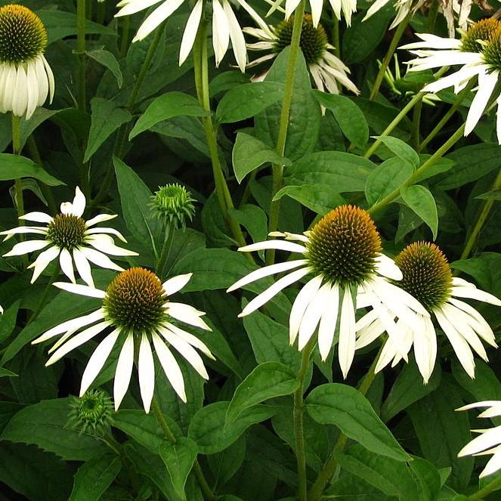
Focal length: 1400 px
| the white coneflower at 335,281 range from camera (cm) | 63.2 |
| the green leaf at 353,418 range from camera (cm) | 65.0 |
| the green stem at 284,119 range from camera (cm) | 76.3 |
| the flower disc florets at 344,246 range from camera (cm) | 62.8 |
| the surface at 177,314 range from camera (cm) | 64.3 |
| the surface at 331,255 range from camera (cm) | 63.1 |
